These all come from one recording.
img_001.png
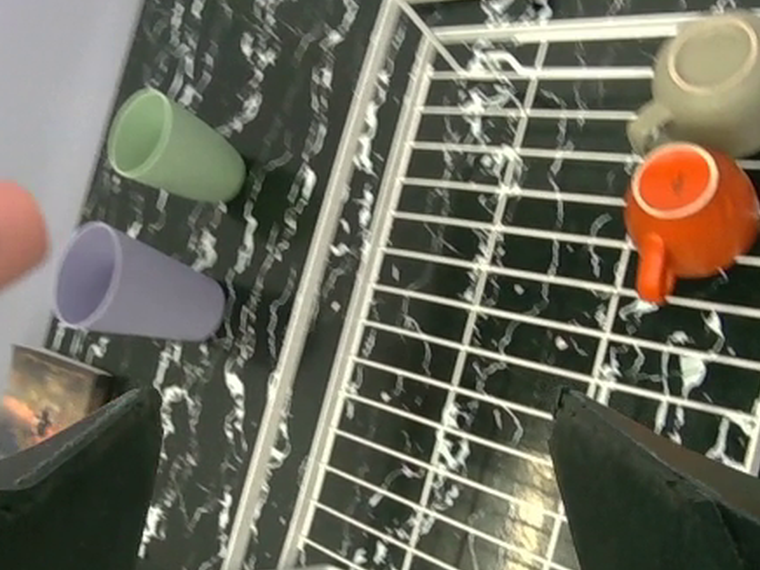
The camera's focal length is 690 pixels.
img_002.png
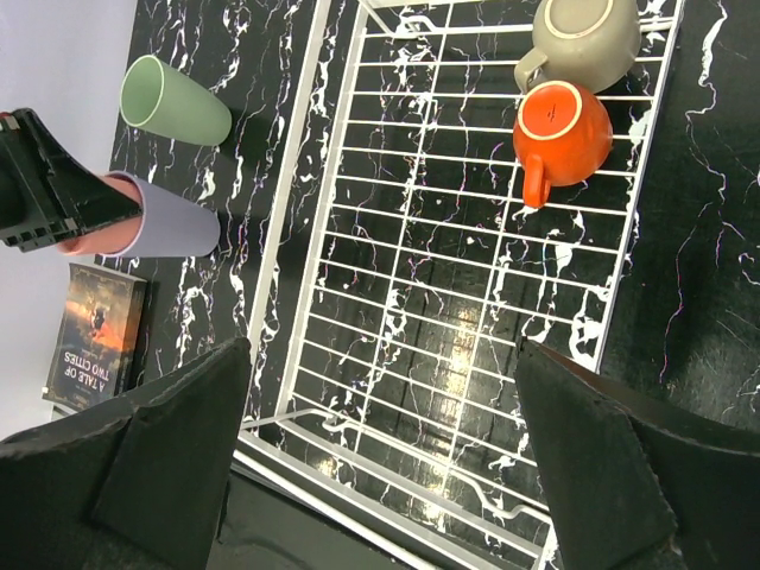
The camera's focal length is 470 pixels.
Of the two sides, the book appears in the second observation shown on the left.
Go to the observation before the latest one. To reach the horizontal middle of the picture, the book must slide right.
